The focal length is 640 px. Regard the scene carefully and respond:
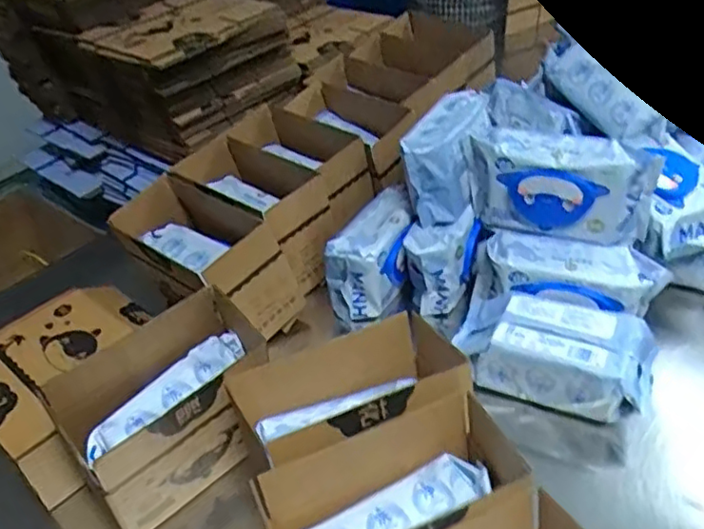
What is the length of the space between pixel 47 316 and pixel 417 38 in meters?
0.868

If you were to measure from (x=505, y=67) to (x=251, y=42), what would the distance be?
27.96 inches

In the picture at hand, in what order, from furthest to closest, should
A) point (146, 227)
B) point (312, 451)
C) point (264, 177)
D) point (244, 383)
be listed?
point (264, 177)
point (146, 227)
point (244, 383)
point (312, 451)

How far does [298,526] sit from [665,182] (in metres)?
0.580

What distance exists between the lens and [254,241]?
72.8cm

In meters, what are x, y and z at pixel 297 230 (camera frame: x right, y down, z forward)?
(-0.070, -0.043, 0.827)

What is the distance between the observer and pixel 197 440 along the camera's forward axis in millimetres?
608

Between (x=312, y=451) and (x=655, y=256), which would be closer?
(x=312, y=451)

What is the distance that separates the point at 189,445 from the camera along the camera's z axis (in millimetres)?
603

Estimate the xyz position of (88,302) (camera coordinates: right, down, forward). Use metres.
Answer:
(-0.311, 0.044, 0.759)

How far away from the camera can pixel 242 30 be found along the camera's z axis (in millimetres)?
1148

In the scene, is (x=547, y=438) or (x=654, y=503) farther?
(x=547, y=438)

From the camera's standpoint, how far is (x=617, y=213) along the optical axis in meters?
0.748

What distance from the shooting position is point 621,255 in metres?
0.754

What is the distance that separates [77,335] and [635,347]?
2.015 feet

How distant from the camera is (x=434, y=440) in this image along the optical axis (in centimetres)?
54.8

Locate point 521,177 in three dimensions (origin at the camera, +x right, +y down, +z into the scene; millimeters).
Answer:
(201, -103, 763)

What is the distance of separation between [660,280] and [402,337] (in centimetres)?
32.4

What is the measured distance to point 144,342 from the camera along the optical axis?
0.617m

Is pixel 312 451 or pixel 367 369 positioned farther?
pixel 367 369

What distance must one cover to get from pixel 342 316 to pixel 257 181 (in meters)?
0.282

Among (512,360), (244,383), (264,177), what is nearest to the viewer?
(244,383)

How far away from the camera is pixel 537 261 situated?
0.760m
